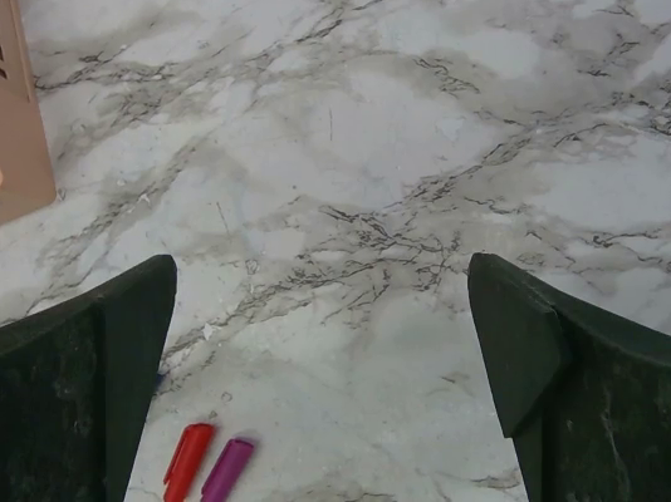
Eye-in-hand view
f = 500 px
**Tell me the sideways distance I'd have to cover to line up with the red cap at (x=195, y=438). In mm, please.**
That's 71 mm to the left.

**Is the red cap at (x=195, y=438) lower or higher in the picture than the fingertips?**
The red cap at (x=195, y=438) is lower in the picture.

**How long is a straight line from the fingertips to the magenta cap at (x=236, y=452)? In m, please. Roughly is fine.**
The fingertips are 0.16 m from the magenta cap at (x=236, y=452).

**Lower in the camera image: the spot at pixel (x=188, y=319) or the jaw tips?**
In the camera image, the spot at pixel (x=188, y=319) appears lower than the jaw tips.

